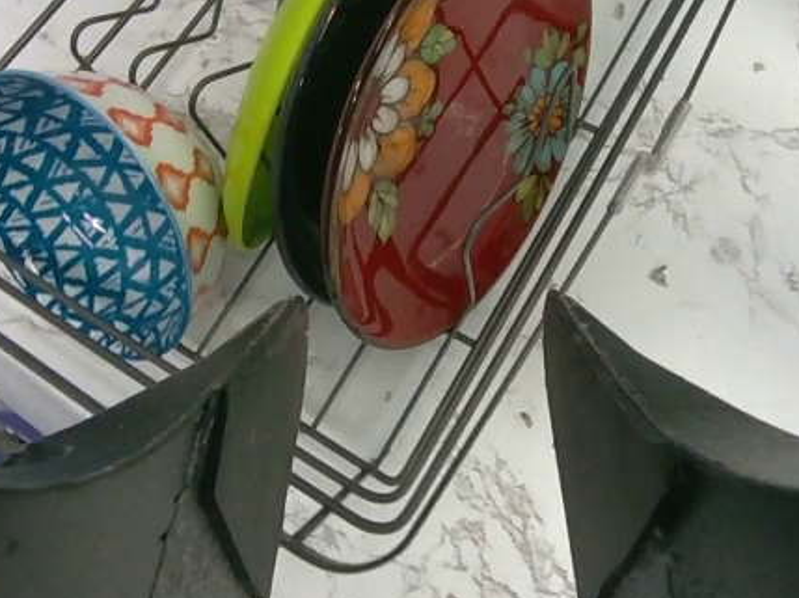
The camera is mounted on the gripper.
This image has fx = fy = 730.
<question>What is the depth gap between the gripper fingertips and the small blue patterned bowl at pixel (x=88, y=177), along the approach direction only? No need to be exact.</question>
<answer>5 inches</answer>
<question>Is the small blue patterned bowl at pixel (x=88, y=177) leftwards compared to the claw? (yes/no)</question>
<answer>yes</answer>
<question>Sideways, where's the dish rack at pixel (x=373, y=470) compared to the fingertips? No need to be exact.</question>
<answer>1 inch to the left</answer>
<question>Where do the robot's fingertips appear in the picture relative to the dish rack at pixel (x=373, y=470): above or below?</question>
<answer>above</answer>
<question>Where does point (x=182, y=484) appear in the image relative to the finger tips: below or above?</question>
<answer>below</answer>
